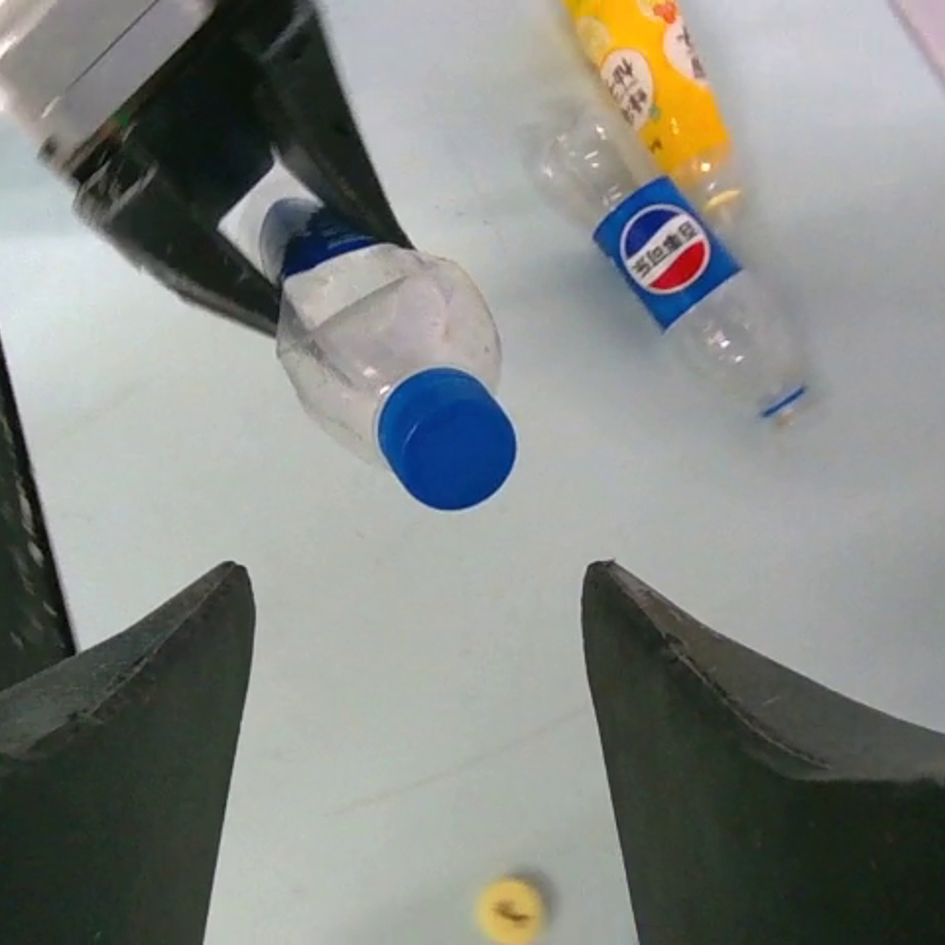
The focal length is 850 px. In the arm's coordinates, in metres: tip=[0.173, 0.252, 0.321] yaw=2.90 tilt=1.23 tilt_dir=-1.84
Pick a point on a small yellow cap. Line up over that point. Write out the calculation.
Small yellow cap: pixel (512, 904)
Where the gripper would land: (371, 711)
Gap right in the picture ≈ 0.070 m
Gap up in the picture ≈ -0.093 m
Picture right, in the arm's axes = (cos(yaw), sin(yaw)) = (cos(2.90), sin(2.90)) = (-0.971, 0.239)
Picture up, in the arm's axes = (-sin(yaw), cos(yaw)) = (-0.239, -0.971)
Move = gap right · picture right + gap up · picture up = 0.070 · (-0.971, 0.239) + (-0.093) · (-0.239, -0.971) = (-0.046, 0.107) m
New position = tip + move = (0.173, 0.252) + (-0.046, 0.107) = (0.127, 0.359) m
Distance to move = √((-0.046)² + 0.107²) = 0.116 m
Lined up before moving (within 0.02 m)? 0.116 ≥ 0.02, so no
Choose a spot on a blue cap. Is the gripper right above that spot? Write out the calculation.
Blue cap: pixel (443, 424)
Where the gripper would land: (371, 711)
Gap right in the picture ≈ 0.008 m
Gap up in the picture ≈ 0.041 m
Picture right, in the arm's axes = (cos(yaw), sin(yaw)) = (cos(2.90), sin(2.90)) = (-0.971, 0.239)
Picture up, in the arm's axes = (-sin(yaw), cos(yaw)) = (-0.239, -0.971)
Move = gap right · picture right + gap up · picture up = 0.008 · (-0.971, 0.239) + 0.041 · (-0.239, -0.971) = (-0.018, -0.038) m
New position = tip + move = (0.173, 0.252) + (-0.018, -0.038) = (0.155, 0.214) m
Distance to move = √((-0.018)² + (-0.038)²) = 0.042 m
Lined up (within 0.02 m)? 0.042 ≥ 0.02, so no
